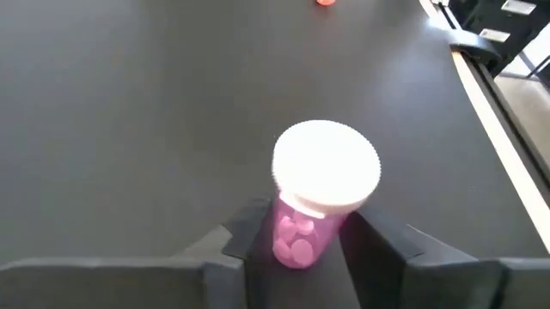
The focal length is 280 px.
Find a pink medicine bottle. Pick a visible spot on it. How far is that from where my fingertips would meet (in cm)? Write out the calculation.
Where the fingertips would meet: at (303, 205), depth ≈ 11.0 cm
Pink medicine bottle: at (325, 166), depth ≈ 6.9 cm
Ahead = object depth - fingertip depth = 6.9 - 11.0 = -4.1 cm
Right of the fingertips ≈ 0.2 cm
Down from the fingertips ≈ -1.7 cm
Total distance = sqrt(ahead^2 + right^2 + down^2) = sqrt((-4.1)^2 + 0.2^2 + (-1.7)^2) = 4.4 cm
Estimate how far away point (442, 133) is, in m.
0.180
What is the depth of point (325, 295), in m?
0.109
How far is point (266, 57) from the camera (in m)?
0.200
